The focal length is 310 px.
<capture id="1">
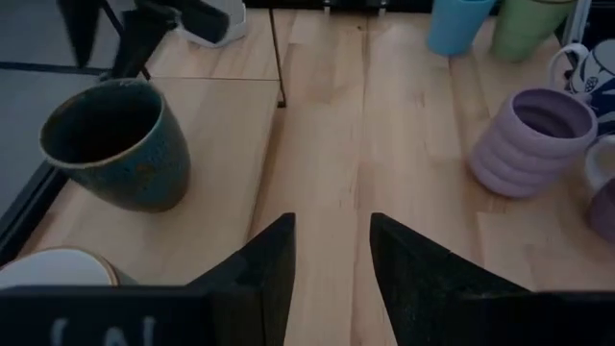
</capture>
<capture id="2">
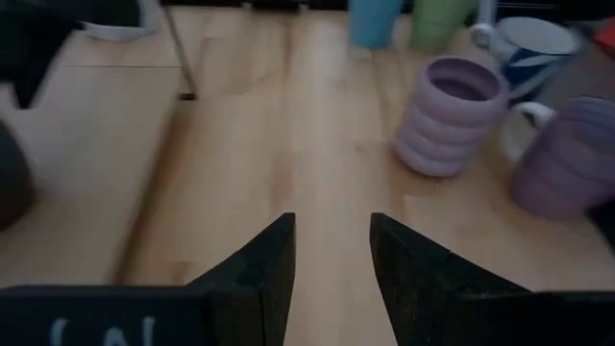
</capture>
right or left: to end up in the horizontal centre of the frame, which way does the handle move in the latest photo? Left.
